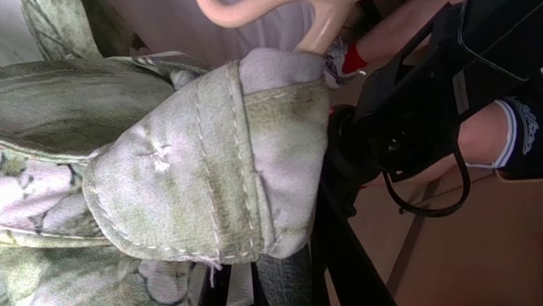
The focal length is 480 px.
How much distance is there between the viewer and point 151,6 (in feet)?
1.396

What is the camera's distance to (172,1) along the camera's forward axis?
1.457 feet

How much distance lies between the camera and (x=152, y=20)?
425 millimetres

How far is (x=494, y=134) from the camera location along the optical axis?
3.371ft

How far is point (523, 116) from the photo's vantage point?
1.045 metres
